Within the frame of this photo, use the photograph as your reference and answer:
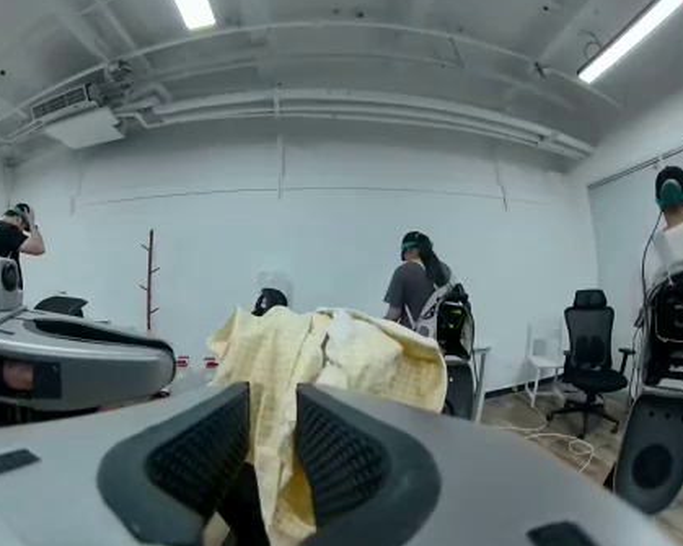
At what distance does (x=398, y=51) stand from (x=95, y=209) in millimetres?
3507

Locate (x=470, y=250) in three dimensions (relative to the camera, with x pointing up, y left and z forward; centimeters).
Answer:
(21.1, -128.7, 242.6)

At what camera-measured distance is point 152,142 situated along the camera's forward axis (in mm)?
1918

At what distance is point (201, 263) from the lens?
6.499ft

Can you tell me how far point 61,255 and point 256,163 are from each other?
2564 mm

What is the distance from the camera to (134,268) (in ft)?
6.069

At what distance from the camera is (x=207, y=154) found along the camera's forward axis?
202.8 cm

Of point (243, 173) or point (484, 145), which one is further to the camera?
point (484, 145)

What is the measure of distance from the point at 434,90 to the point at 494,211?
1.416m

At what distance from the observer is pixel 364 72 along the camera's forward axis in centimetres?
217.6

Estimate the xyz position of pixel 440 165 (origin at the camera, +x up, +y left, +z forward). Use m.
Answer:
(1.085, -1.069, 2.445)

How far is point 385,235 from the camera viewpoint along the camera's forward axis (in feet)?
7.515

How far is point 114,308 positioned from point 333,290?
7.190ft

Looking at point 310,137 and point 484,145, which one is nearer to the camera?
point 310,137

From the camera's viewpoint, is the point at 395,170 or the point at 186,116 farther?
the point at 395,170

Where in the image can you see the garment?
[334,352]

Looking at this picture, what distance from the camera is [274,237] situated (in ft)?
6.936

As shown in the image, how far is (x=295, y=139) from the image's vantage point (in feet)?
7.189
